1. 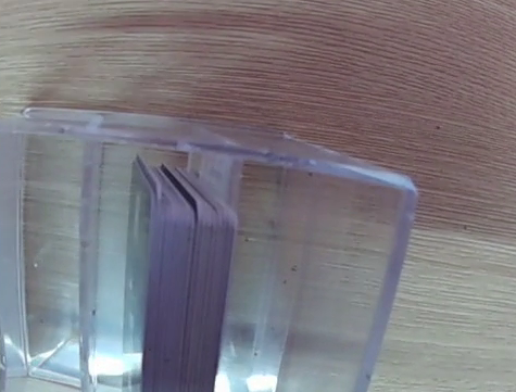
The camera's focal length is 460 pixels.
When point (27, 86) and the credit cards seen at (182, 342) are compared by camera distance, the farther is point (27, 86).
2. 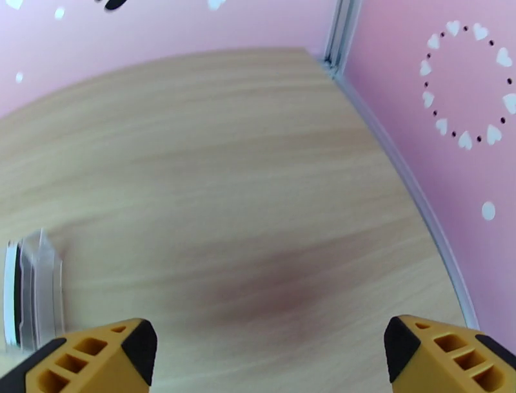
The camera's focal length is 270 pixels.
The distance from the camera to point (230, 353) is 0.183 metres.
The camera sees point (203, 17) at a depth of 0.383 metres.
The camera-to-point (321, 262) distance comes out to 0.233 metres.
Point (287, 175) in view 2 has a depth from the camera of 0.284 metres.
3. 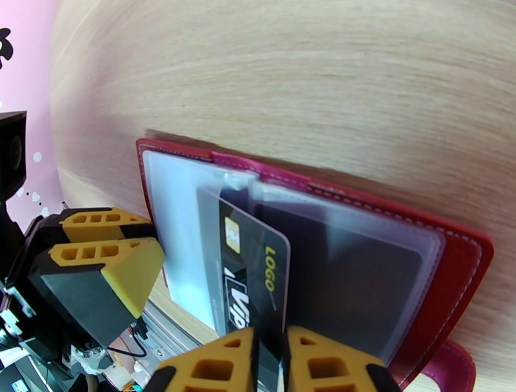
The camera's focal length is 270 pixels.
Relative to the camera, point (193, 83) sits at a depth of 0.100 metres.
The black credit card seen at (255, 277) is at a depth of 0.091 metres.
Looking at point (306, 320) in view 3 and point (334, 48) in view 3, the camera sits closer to point (334, 48) in view 3.
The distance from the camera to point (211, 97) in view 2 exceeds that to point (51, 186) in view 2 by 0.104 metres.
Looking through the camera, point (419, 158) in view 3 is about 0.060 metres away.
